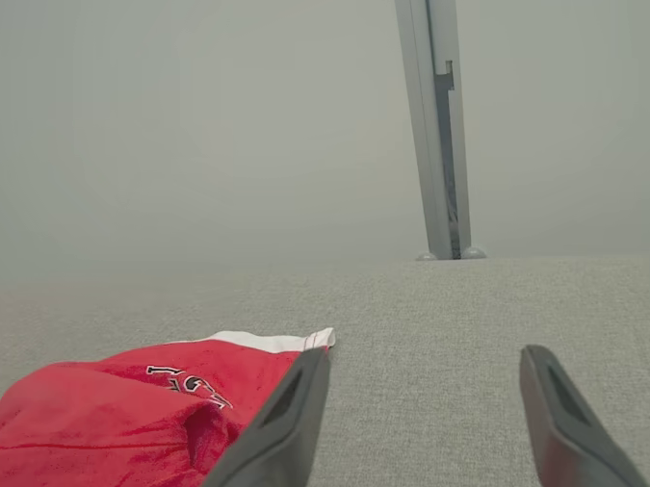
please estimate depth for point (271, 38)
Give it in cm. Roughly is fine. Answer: 68 centimeters
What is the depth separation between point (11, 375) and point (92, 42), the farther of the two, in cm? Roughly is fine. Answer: 39 centimeters
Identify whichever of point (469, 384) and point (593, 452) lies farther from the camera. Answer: point (469, 384)
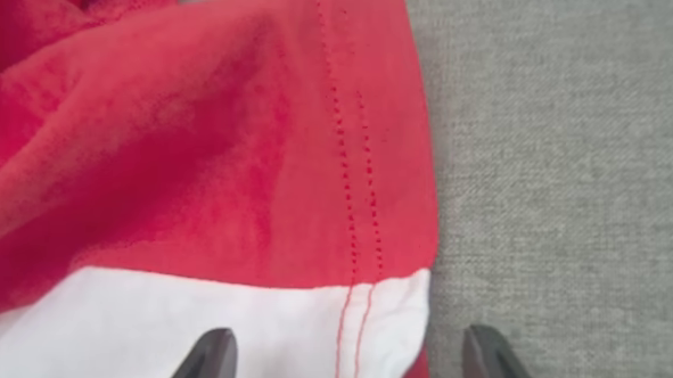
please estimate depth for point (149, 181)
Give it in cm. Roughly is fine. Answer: 13 centimeters
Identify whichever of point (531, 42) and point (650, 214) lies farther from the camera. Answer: point (531, 42)
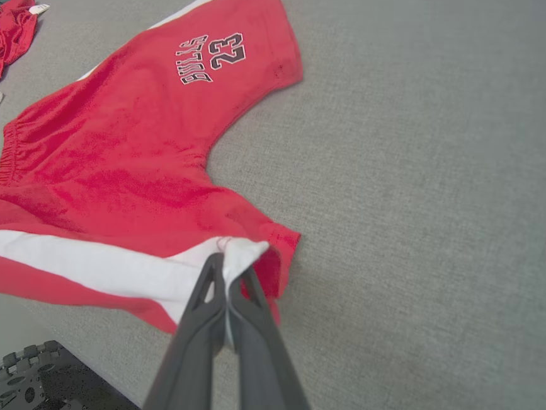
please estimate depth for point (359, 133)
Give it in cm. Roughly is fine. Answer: 22 centimeters
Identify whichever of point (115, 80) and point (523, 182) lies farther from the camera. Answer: point (115, 80)
